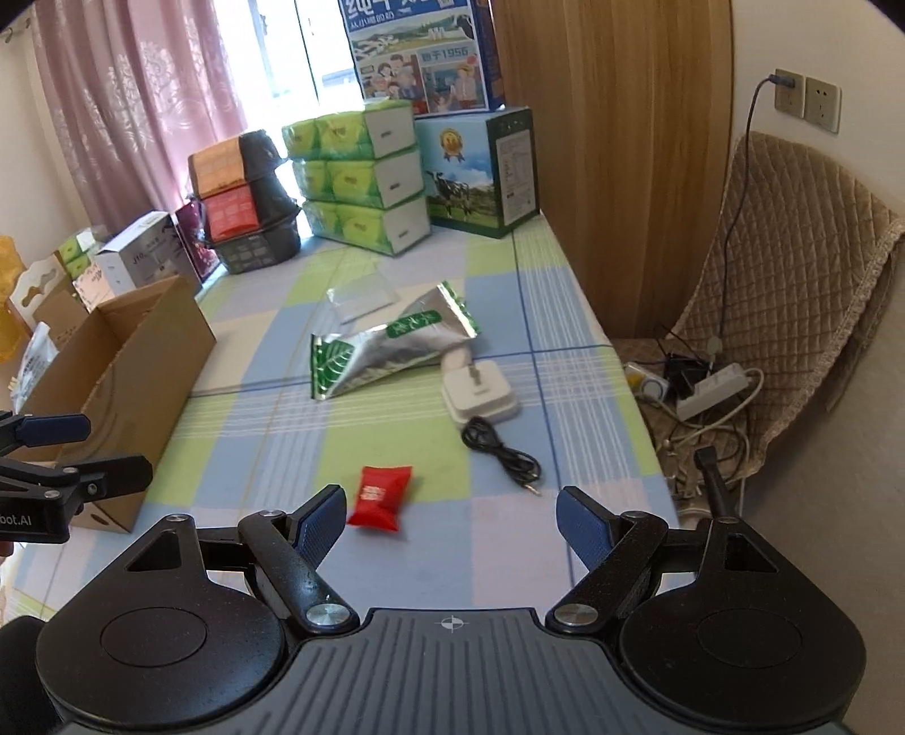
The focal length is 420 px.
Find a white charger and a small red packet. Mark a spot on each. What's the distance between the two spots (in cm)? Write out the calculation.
White charger: at (479, 396), depth ≈ 39.3 cm
Small red packet: at (380, 496), depth ≈ 33.2 cm
Offset across the image ≈ 11.6 cm
Depth offset = 39.3 - 33.2 = 6.1 cm
Straight-line distance = sqrt(offset across the image^2 + depth offset^2) = sqrt(11.6^2 + 6.1^2) = 13.1 cm
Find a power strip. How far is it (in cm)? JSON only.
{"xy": [716, 390], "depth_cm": 66.5}
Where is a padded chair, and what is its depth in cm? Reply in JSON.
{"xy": [792, 272], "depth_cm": 51.5}
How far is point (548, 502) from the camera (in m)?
0.334
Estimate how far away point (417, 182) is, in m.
0.626
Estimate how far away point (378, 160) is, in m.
0.550
